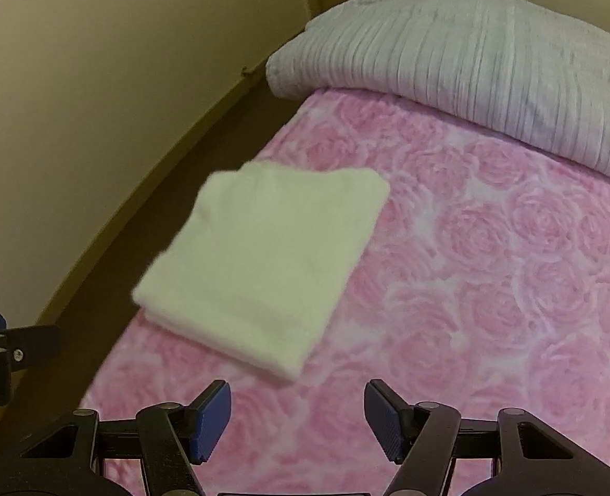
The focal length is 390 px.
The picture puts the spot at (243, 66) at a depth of 167.7 cm.
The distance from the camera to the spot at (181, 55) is 132.5 cm.
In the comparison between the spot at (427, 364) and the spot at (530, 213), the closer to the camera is the spot at (427, 364).
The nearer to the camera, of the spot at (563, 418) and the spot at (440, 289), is the spot at (563, 418).
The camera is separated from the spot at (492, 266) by 47.3 cm.
